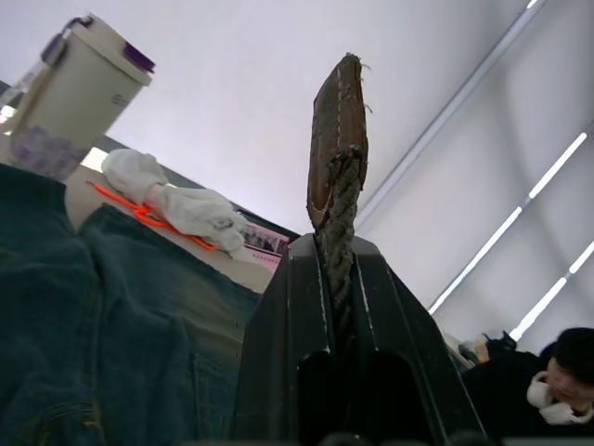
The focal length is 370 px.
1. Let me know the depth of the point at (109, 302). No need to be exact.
About 289 mm
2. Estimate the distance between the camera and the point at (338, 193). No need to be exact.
About 75 mm
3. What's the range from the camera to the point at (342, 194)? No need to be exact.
About 75 mm
